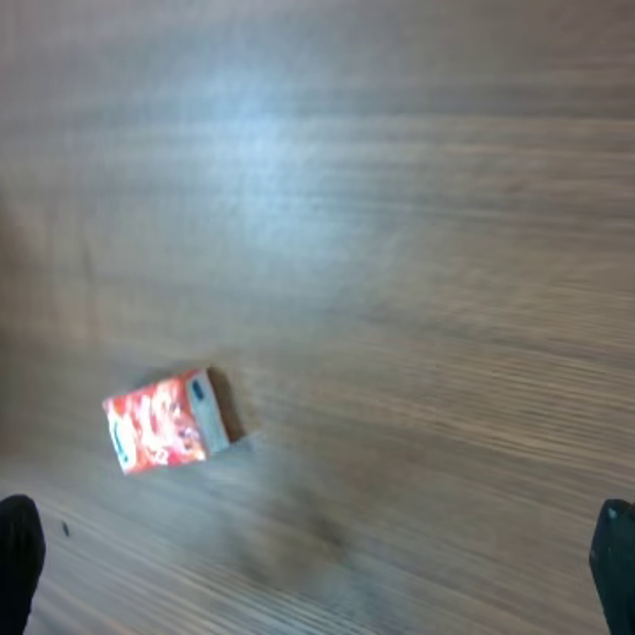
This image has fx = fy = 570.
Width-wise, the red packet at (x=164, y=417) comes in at 5.0 centimeters.
